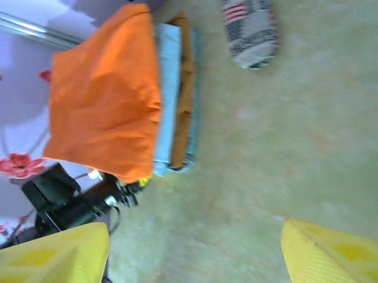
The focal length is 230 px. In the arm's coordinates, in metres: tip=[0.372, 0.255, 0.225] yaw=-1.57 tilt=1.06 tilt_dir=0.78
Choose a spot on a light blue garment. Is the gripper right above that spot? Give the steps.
Light blue garment: at (169, 88)
Going straight down, the gripper lands at: (363, 207)
Offset right in the image ≈ -0.205 m
Offset up in the image ≈ 0.181 m
Image right, in the arm's axes = (cos(yaw), sin(yaw)) = (cos(-1.57), sin(-1.57)) = (0.001, -1.000)
Image up, in the arm's axes = (-sin(yaw), cos(yaw)) = (1.000, 0.001)
Move = offset right * image right + offset up * image up = -0.205 * (0.001, -1.000) + 0.181 * (1.000, 0.001) = (0.181, 0.205) m
Target = tip + move = (0.372, 0.255) + (0.181, 0.205) = (0.553, 0.460) m
Length of the move = sqrt(0.181^2 + 0.205^2) = 0.273 m
Lined up (within 0.02 m)? 0.273 >= 0.02, so no
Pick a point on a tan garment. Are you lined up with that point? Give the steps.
Tan garment: at (185, 82)
Going straight down, the gripper lands at: (363, 207)
Offset right in the image ≈ -0.203 m
Offset up in the image ≈ 0.200 m
Image right, in the arm's axes = (cos(yaw), sin(yaw)) = (cos(-1.57), sin(-1.57)) = (0.001, -1.000)
Image up, in the arm's axes = (-sin(yaw), cos(yaw)) = (1.000, 0.001)
Move = offset right * image right + offset up * image up = -0.203 * (0.001, -1.000) + 0.200 * (1.000, 0.001) = (0.200, 0.203) m
Target = tip + move = (0.372, 0.255) + (0.200, 0.203) = (0.572, 0.458) m
Length of the move = sqrt(0.200^2 + 0.203^2) = 0.285 m
Lined up (within 0.02 m)? 0.285 >= 0.02, so no
